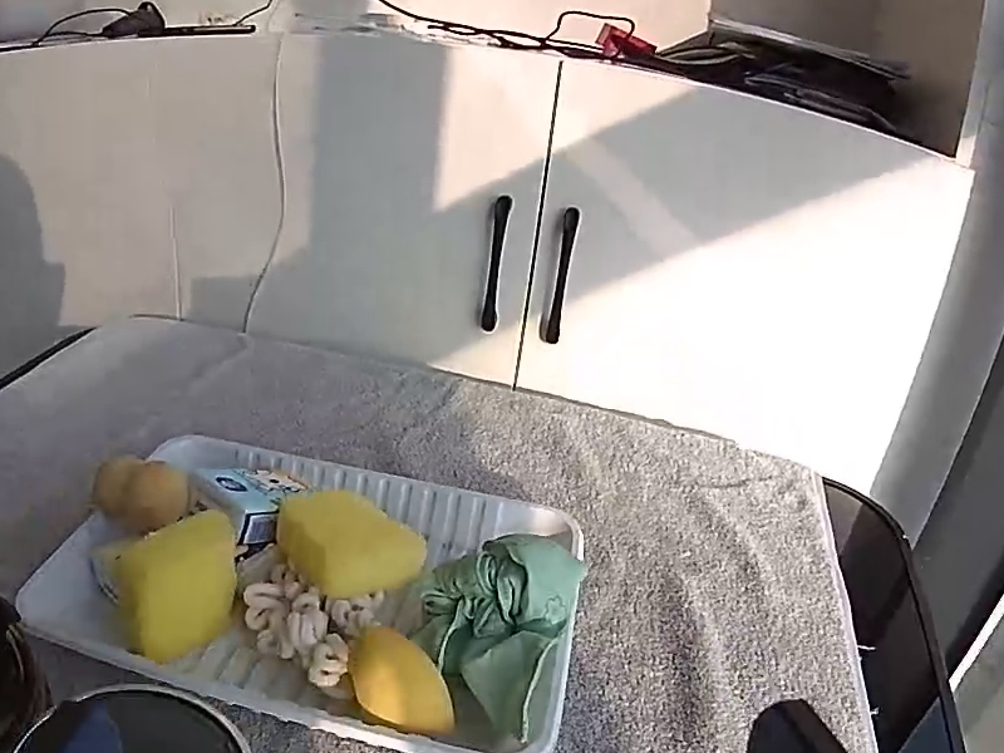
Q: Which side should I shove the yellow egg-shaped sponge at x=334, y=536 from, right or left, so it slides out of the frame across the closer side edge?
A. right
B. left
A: A.
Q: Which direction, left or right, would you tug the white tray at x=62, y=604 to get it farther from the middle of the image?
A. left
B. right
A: A.
